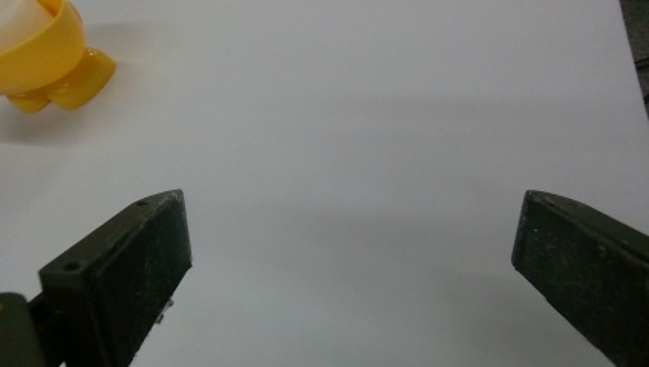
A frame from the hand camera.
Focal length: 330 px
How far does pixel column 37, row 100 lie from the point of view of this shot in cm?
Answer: 24.1 cm
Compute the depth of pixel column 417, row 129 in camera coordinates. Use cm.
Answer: 15.9 cm
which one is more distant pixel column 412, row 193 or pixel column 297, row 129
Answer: pixel column 297, row 129
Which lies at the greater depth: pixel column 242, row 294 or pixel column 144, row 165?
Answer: pixel column 144, row 165
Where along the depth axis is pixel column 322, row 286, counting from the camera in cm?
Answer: 13.6 cm
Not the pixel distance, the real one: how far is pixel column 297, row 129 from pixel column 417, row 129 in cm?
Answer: 6.2 cm
